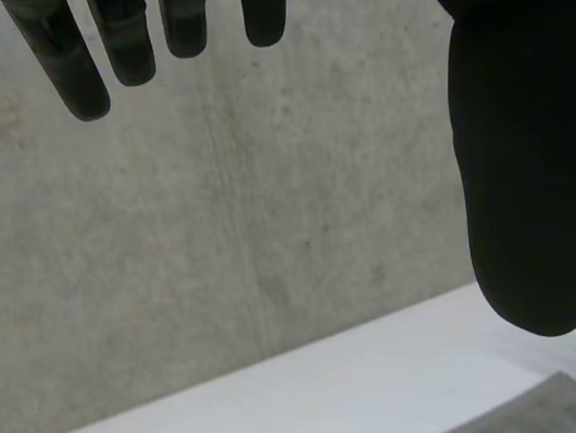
Measured in 3D, the distance from pixel (543,426) to pixel (181,366) is 0.456 m.
Between pixel (103,272) and pixel (543,426), the one closer to the camera is pixel (543,426).
Measured in 3D, the distance from pixel (264,307) to pixel (103,272) is 0.235 m.
A string stretched from pixel (52,183) to pixel (28,140) would measure 0.059 m.
From the viewpoint of this photo, pixel (181,366) is 0.692 m away.
Comparing pixel (52,183) and pixel (264,307), the smaller distance from the camera belongs to pixel (52,183).
